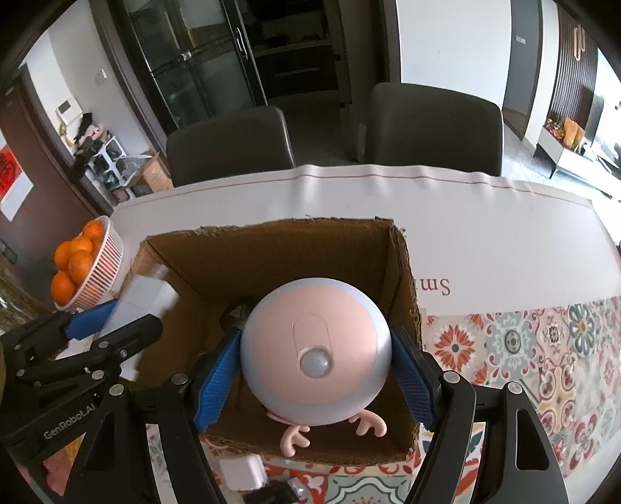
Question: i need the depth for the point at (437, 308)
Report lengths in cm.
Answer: ~26.1 cm.

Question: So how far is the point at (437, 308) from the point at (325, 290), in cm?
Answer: ~21.8 cm.

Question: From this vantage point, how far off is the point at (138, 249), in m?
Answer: ~0.417 m.

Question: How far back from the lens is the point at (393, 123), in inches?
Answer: ~19.2 in.

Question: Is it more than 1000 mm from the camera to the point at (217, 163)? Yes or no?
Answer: No.

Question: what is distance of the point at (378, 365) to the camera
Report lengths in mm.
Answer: ~91 mm.

